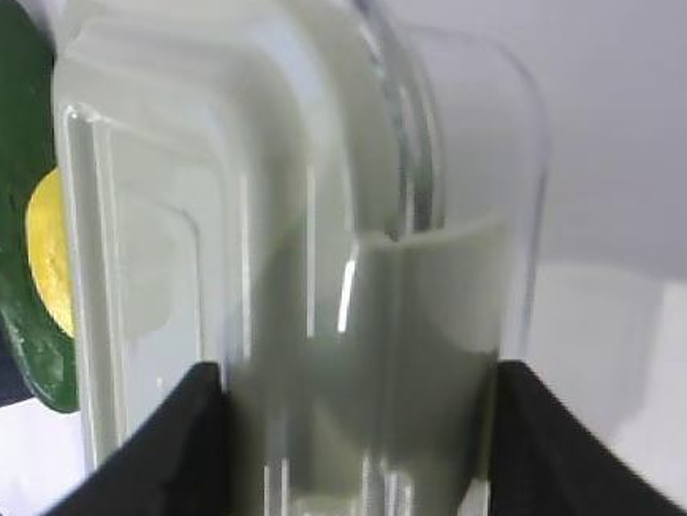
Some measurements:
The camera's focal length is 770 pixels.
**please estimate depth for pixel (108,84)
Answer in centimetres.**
That's 12.6 cm.

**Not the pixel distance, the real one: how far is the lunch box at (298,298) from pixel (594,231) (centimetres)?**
6.8 cm or so.

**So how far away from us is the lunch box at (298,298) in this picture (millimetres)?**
98 mm, roughly.

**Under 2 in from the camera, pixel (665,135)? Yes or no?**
No

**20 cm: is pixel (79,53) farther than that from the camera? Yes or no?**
No

